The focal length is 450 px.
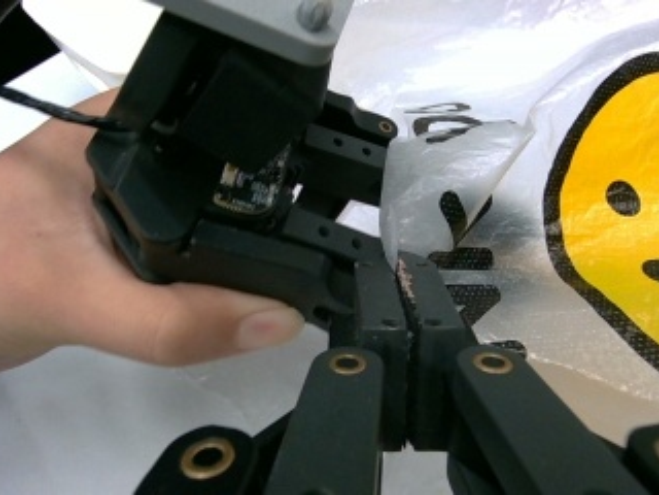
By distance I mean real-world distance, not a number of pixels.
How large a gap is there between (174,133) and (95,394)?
0.585 ft

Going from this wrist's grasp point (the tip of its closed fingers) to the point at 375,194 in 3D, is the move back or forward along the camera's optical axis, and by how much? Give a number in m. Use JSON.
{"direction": "forward", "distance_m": 0.047}

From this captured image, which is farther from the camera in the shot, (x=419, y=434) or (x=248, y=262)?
(x=248, y=262)

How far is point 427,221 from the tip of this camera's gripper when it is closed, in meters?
0.023

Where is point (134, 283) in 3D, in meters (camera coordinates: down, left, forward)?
(0.010, 0.054, 0.125)

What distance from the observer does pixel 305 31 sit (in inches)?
2.97

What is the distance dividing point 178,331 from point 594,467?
3.95 inches

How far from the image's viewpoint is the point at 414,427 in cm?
7.6

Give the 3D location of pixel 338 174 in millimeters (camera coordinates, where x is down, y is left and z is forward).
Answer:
(-25, -3, 153)

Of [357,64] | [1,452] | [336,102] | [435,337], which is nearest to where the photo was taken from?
[435,337]

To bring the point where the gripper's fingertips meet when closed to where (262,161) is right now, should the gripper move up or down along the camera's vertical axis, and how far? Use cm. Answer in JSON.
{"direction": "up", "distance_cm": 2.7}

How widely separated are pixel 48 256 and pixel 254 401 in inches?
4.55

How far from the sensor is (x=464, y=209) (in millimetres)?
130

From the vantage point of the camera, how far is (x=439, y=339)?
74 millimetres

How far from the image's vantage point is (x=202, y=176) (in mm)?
118

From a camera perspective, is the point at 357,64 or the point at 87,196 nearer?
the point at 87,196

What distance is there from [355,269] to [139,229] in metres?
0.057

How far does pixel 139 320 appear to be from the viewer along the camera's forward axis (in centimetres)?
12.0

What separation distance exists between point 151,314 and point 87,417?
0.145 meters

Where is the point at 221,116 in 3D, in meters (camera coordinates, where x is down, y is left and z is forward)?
(-0.028, 0.023, 0.098)

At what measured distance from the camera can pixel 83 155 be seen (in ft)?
0.460

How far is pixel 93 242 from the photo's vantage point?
0.132m

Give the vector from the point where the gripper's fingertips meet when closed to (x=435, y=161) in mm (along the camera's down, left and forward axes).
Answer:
(-33, -19, 24)

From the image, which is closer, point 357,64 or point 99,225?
point 99,225

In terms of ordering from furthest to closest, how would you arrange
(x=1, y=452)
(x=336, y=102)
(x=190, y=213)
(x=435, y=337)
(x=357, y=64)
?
1. (x=357, y=64)
2. (x=1, y=452)
3. (x=336, y=102)
4. (x=190, y=213)
5. (x=435, y=337)

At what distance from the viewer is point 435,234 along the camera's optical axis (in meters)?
0.125

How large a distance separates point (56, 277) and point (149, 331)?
0.105 ft
